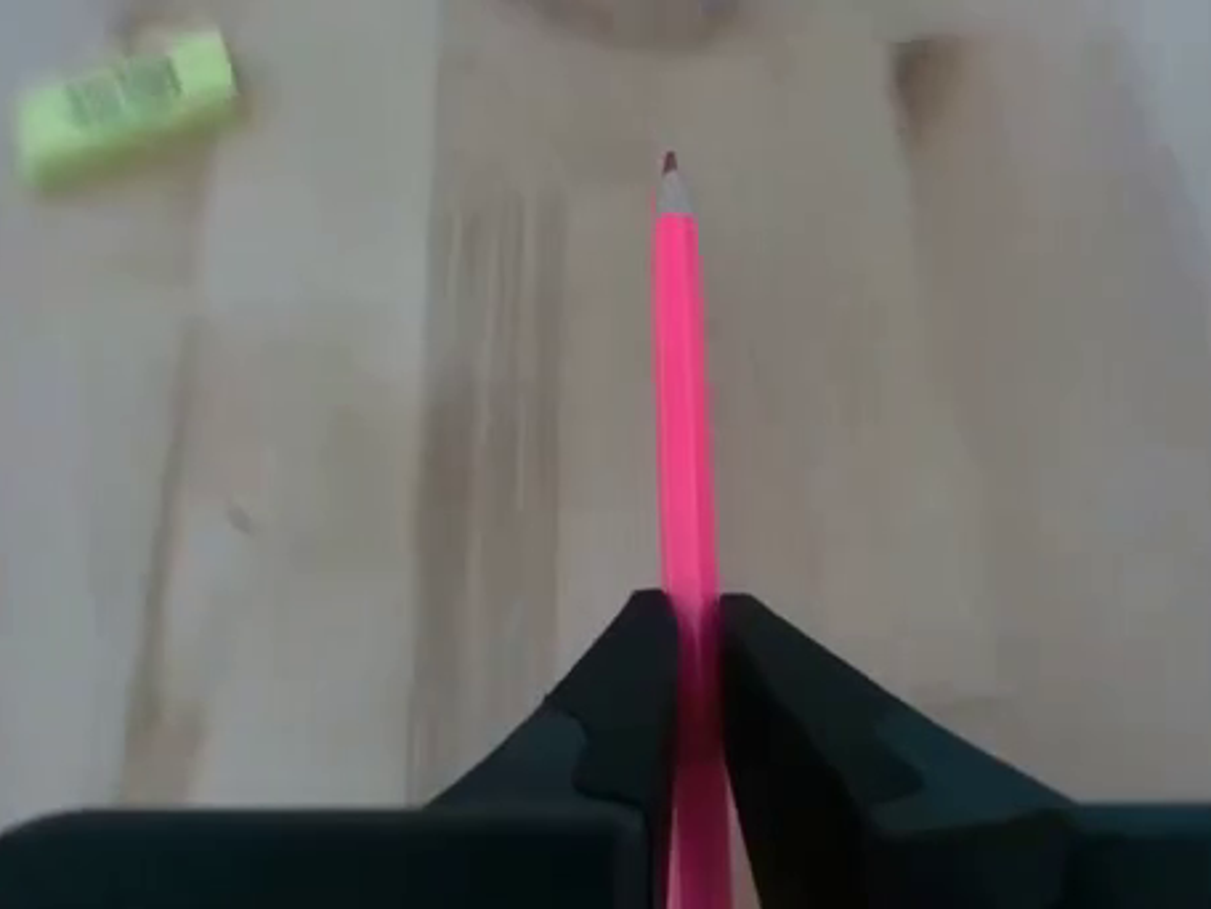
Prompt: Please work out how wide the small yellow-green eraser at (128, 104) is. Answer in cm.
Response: about 2.1 cm

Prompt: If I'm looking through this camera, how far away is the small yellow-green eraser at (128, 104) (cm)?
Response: about 17.3 cm

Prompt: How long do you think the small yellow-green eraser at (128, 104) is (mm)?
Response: about 49 mm

